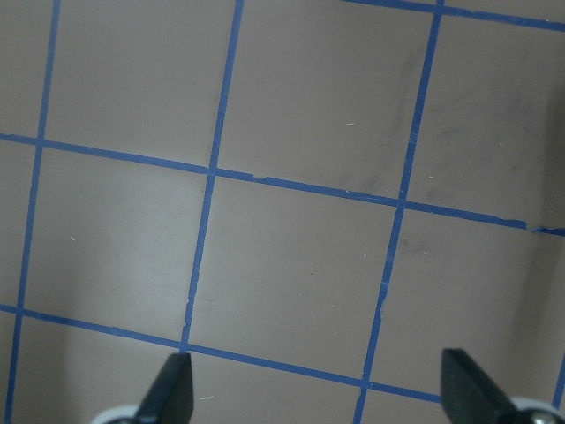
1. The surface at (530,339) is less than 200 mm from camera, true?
No
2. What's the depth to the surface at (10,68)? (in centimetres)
Roughly 54.7 cm.
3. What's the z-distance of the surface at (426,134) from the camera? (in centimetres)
It's roughly 50.5 cm from the lens.
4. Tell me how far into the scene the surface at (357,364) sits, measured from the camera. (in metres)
The camera is 0.533 m from the surface at (357,364).
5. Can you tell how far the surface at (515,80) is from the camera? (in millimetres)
Somewhere near 491 mm.
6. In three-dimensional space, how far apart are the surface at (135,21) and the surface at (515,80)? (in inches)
18.9 in or so.
